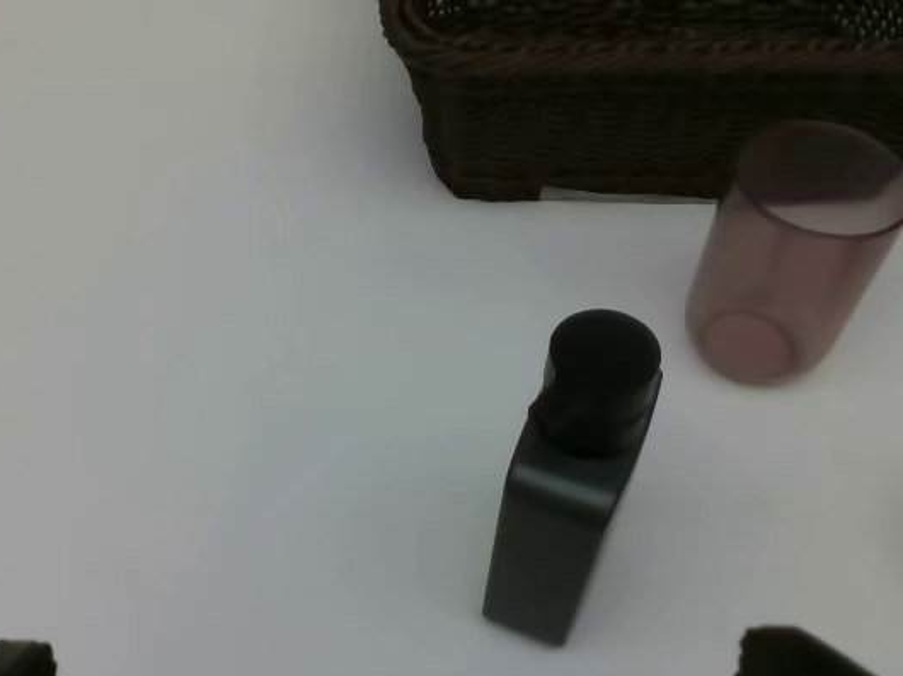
From the viewpoint of someone facing the lens, which side is the dark green pump bottle at 571,509 on when compared to the cup, left or right?
A) right B) left
Answer:
A) right
For someone standing in front of the camera and facing it, is the cup to their right or left?
A) right B) left
Answer:
B) left
Using top-left origin pixel coordinates, which of the dark green pump bottle at 571,509 or the cup has the minimum vertical coordinate?
A) the cup B) the dark green pump bottle
Answer:
A) the cup
With scissors working up from the picture's bottom, which of the dark green pump bottle at 571,509 or the cup do they reach first?
A) the cup B) the dark green pump bottle
Answer:
B) the dark green pump bottle
